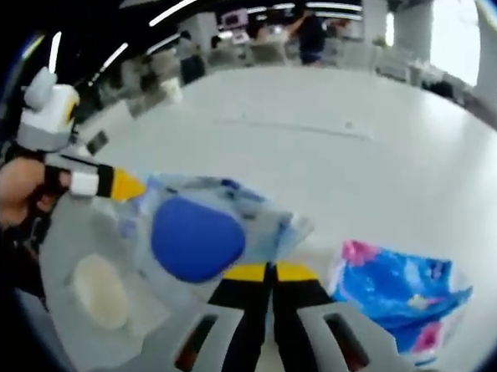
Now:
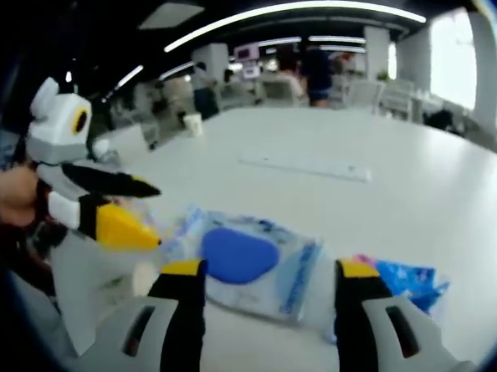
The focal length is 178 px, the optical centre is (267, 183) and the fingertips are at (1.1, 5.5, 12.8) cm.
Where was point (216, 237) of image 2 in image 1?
[169, 213]
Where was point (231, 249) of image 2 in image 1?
[185, 230]
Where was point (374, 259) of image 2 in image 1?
[374, 247]
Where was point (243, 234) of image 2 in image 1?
[201, 207]
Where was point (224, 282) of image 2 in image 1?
[178, 279]
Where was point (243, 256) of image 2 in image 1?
[200, 239]
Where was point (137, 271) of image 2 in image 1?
[81, 268]
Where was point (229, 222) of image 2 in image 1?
[186, 188]
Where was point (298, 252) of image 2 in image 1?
[271, 237]
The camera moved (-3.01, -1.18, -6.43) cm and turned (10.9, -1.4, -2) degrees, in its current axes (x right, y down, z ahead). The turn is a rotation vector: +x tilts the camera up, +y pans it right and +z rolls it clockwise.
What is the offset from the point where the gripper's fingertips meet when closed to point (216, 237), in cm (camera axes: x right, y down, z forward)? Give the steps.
Same point in image 1: (169, 213)
Lens distortion: too large to triangulate
Depth by eye: about 22.7 cm
Right of the camera: about -6.9 cm
Down from the camera: about 7.4 cm
From the fingertips = (right, down, depth) - fingertips = (-6.9, 7.4, 22.7) - (1.1, 5.5, 12.8) = (-8.0, 1.9, 9.9) cm
Between the fingers? no
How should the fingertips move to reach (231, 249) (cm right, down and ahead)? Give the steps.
Same point in image 1: (185, 230)
Lens distortion: too large to triangulate
Depth by eye: about 20.9 cm
Right of the camera: about -4.5 cm
Down from the camera: about 8.3 cm
From the fingertips = (right, down, depth) - fingertips = (-4.5, 8.3, 20.9) - (1.1, 5.5, 12.8) = (-5.6, 2.8, 8.1) cm
Between the fingers? no
